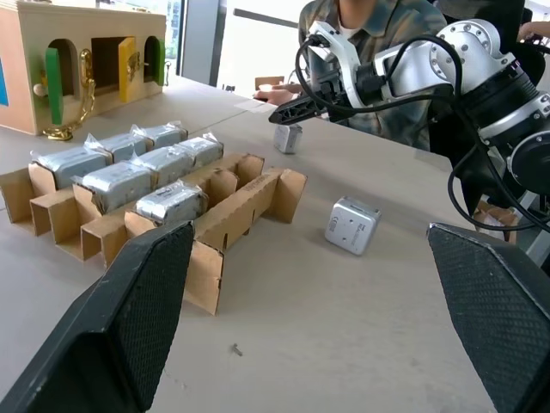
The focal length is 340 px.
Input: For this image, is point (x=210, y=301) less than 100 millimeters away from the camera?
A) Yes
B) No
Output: B
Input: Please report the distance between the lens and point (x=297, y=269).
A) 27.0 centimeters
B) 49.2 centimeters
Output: A
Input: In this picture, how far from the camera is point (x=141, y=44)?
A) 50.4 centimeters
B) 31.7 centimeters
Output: A
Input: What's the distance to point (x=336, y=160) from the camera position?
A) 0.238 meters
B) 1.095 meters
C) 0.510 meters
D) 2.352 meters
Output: C
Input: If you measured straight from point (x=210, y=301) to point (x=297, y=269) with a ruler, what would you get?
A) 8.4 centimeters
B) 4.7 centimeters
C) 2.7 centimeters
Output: A
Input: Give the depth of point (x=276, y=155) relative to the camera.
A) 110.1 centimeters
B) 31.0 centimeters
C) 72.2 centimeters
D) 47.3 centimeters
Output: D
